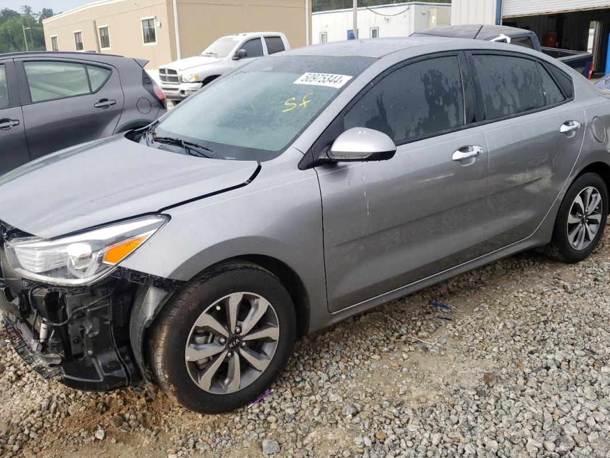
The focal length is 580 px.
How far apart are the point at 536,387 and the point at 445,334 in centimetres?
66

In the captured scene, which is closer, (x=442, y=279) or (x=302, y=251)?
(x=302, y=251)

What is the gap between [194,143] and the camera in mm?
3159

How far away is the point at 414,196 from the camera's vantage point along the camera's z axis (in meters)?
3.12

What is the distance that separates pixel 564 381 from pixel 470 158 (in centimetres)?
131

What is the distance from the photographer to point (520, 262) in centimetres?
448

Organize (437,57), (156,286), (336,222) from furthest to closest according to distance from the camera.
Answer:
(437,57)
(336,222)
(156,286)

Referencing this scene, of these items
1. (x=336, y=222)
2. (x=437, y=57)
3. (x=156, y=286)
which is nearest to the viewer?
(x=156, y=286)

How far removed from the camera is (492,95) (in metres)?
3.63

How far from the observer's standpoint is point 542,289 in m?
3.99

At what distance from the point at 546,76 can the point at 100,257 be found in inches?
128

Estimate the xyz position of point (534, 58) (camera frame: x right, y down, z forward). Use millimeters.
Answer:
(1601, -1185, 3980)

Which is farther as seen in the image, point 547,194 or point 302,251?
point 547,194

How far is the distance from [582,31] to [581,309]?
25.4 m

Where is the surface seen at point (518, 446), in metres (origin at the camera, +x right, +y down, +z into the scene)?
(0.92, 0.94, 2.50)

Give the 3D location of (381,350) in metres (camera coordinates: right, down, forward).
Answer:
(0.44, 0.69, 3.29)

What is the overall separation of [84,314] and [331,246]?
1.16 metres

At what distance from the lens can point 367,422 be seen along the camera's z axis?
2694 mm

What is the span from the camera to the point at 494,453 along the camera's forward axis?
8.10 feet

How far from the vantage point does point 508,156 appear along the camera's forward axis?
139 inches

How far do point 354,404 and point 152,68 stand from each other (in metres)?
27.0

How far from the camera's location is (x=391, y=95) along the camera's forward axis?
3.17 meters

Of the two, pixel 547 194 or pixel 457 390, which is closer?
pixel 457 390
